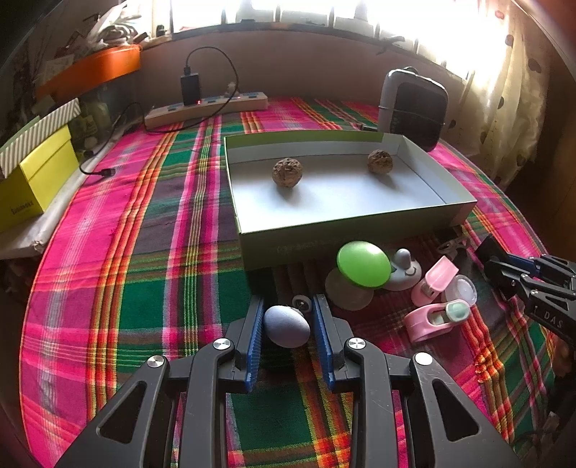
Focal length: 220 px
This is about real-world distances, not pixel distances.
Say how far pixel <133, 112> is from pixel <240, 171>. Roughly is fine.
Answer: Straight line: 475 millimeters.
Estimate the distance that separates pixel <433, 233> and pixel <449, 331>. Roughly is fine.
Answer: Straight line: 101 millimeters.
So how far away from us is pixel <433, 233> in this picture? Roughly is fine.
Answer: Around 183 millimeters.
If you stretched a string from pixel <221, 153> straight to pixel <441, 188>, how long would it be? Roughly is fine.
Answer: About 274 millimeters.
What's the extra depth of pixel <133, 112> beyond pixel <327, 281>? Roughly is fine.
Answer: The gap is 253 millimeters.
